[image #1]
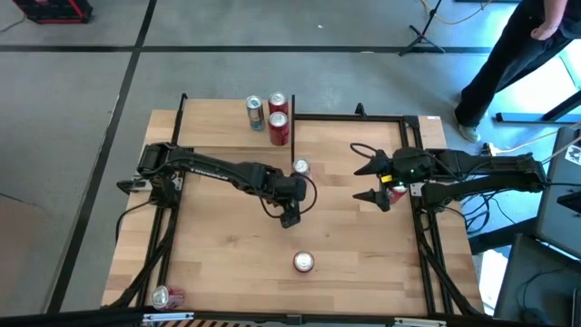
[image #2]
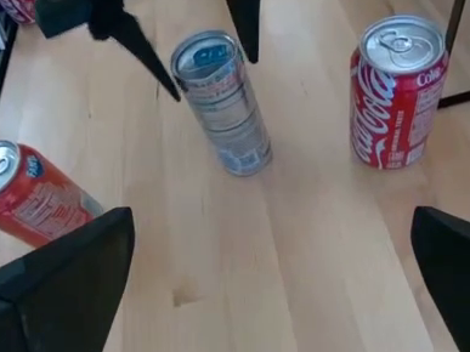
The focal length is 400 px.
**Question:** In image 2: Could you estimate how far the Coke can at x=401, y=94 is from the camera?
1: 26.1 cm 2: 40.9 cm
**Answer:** 1

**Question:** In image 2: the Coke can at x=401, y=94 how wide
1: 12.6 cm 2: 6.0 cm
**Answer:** 2

